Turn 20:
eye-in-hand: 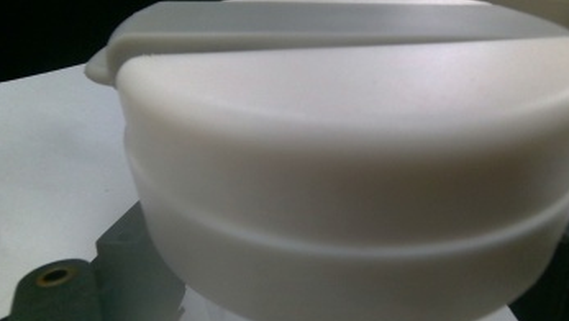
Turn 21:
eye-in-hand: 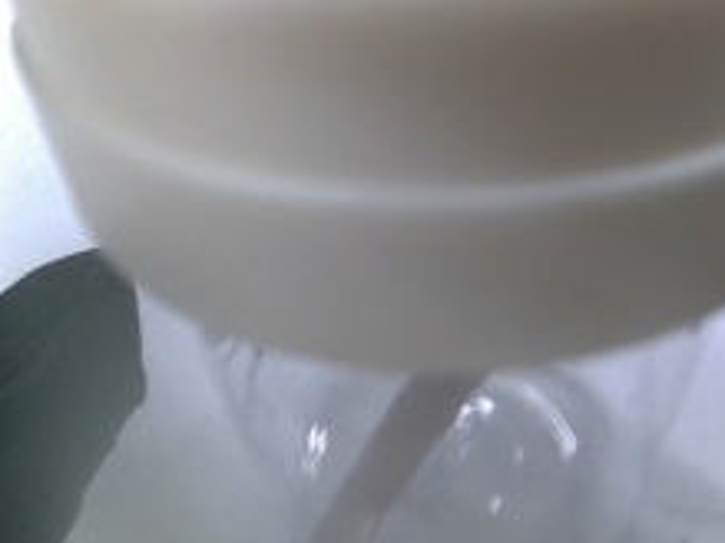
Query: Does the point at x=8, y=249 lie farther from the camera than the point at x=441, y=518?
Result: yes
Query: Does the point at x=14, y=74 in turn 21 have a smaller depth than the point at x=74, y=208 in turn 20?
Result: no
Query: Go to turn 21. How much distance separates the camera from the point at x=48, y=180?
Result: 22.1 cm
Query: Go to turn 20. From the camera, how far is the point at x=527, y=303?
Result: 8.0 cm
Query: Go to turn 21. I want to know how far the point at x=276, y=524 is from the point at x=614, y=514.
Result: 6.6 cm
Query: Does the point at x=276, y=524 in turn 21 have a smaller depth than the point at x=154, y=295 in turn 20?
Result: no
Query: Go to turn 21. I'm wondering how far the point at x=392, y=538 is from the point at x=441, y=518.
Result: 1.0 cm
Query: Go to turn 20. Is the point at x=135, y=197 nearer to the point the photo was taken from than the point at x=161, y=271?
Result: no
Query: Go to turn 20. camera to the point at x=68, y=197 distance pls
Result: 21.3 cm
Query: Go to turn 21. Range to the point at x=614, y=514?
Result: 14.0 cm
